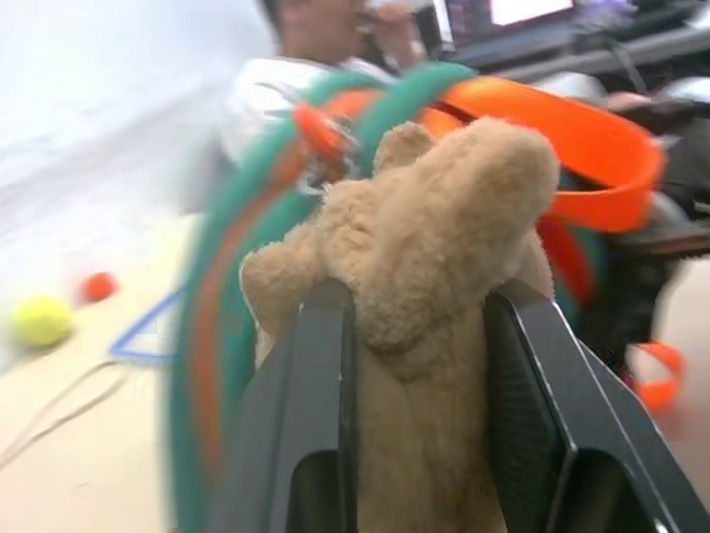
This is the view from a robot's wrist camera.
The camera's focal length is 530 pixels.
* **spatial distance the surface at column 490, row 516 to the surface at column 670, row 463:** 3.3 centimeters
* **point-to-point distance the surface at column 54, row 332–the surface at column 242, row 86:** 55.5 centimeters
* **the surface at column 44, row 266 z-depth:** 76.1 centimeters
